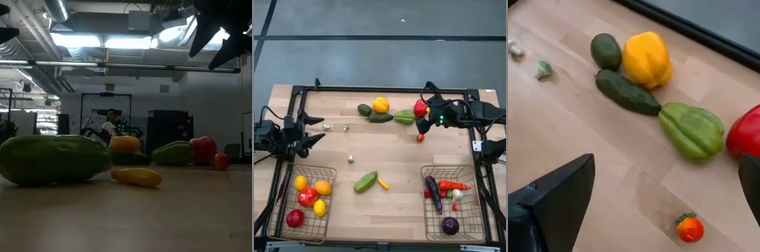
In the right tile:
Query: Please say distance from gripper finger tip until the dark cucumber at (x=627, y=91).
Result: 271mm from the fingertips.
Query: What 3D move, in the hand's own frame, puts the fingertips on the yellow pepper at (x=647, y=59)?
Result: Looks like 11mm to the left, 29mm up and 259mm forward.
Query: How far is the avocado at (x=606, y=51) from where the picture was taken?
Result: 387mm from the camera.
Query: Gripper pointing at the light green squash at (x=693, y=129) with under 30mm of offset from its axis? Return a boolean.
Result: False
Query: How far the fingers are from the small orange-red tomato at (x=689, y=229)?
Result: It's 203mm.
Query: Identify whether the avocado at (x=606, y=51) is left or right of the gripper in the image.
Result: Pretty sure it's left.
